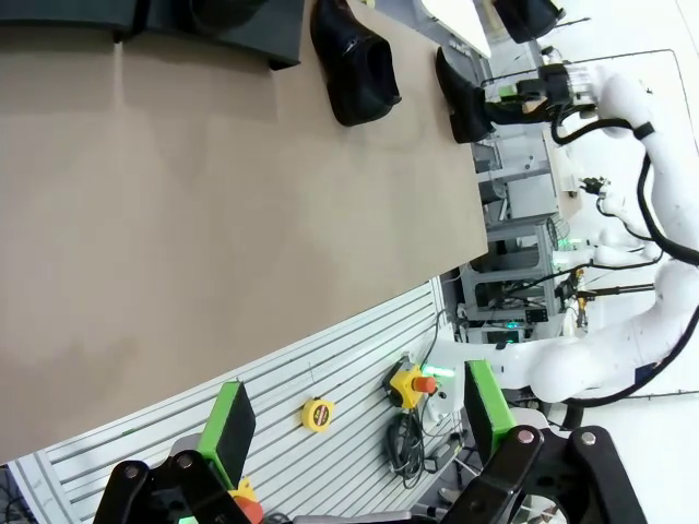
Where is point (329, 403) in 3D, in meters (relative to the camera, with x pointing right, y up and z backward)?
(-0.041, -0.246, -0.701)

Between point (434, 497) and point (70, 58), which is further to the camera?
point (434, 497)

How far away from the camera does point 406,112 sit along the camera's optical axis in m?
0.774

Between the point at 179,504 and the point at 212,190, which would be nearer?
the point at 179,504

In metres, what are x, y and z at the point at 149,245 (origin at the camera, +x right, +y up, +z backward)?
(-0.204, 0.025, -0.365)

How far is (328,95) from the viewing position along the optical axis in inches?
23.28

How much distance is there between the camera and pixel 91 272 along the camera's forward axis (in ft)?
1.036

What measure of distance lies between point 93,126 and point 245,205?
20.4 centimetres

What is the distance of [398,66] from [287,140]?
0.406 metres

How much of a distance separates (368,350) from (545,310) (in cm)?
223.8

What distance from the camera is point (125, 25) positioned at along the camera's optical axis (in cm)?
27.7

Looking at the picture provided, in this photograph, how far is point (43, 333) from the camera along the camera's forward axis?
0.895ft

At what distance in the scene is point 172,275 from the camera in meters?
0.382

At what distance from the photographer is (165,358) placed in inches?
14.45

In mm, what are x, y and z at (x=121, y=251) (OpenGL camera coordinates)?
(-223, 17, -341)

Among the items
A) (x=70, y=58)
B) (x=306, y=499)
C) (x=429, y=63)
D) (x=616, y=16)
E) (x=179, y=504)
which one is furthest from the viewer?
(x=616, y=16)

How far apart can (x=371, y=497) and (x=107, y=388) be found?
0.698 metres

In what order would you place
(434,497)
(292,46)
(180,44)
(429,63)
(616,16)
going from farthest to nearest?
(616,16), (434,497), (429,63), (292,46), (180,44)

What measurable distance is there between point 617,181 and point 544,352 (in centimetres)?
329.1

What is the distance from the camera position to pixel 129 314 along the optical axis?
34.3 centimetres

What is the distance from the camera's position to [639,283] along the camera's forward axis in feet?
9.482

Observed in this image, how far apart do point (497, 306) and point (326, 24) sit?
2.748 meters

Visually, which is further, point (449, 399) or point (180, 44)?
point (449, 399)
